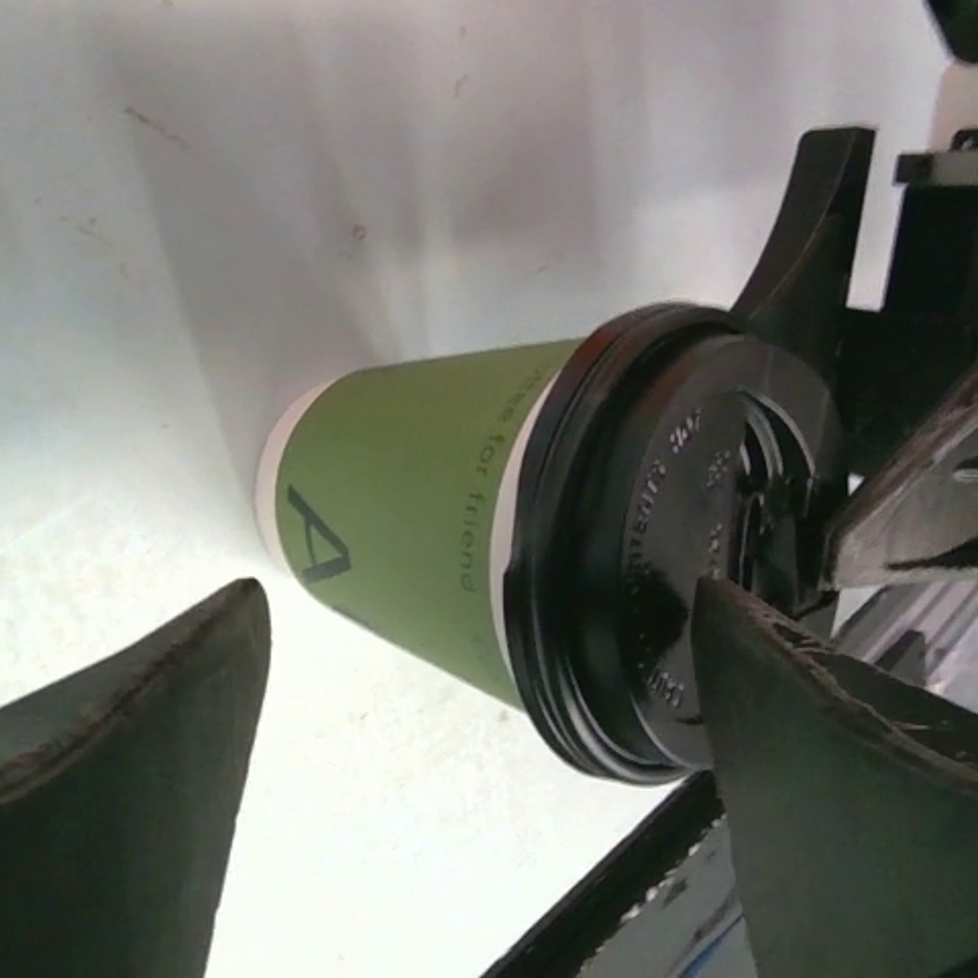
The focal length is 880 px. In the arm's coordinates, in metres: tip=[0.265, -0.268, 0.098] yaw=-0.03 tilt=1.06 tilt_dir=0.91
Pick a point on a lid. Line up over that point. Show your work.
Lid: pixel (659, 540)
Where the gripper would land: (478, 596)
Offset right in the image ≈ 0.014 m
Offset up in the image ≈ 0.010 m
Image right, in the arm's axes = (cos(yaw), sin(yaw)) = (cos(-0.03), sin(-0.03)) = (1.000, -0.030)
Image up, in the arm's axes = (-sin(yaw), cos(yaw)) = (0.030, 1.000)
Move = offset right × image right + offset up × image up = 0.014 × (1.000, -0.030) + 0.010 × (0.030, 1.000) = (0.014, 0.010) m
New position = tip + move = (0.265, -0.268) + (0.014, 0.010) = (0.279, -0.258) m
Length of the move = √(0.014² + 0.010²) = 0.017 m
Lined up already (within 0.02 m)? 0.017 < 0.02, so yes
